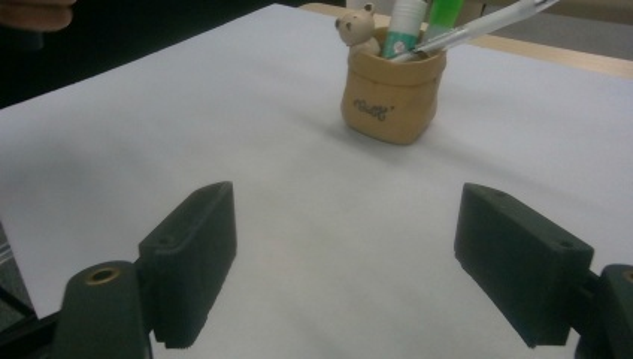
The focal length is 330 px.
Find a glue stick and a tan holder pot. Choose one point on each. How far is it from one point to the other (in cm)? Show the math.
Glue stick: pixel (400, 44), depth ≈ 26.0 cm
Tan holder pot: pixel (390, 94), depth ≈ 25.4 cm
Offset in the image plane ≈ 4.4 cm
Depth offset = 26.0 - 25.4 = 0.6 cm
Straight-line distance = sqrt(offset in the image plane^2 + depth offset^2) = sqrt(4.4^2 + 0.6^2) = 4.4 cm
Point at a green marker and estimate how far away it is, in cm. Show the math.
Pixel: (447, 15)
Edges: (430, 17), (453, 23)
Size in the image = sqrt((453 - 430)^2 + (23 - 17)^2) = 24 px
Actual size ≈ 1.7 cm
Depth = focal length * actual size / size in the image = 330 * 1.7 / 24 = 23.4 cm
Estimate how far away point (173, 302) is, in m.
0.067
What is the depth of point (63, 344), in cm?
4.7
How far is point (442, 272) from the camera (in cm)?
19.7
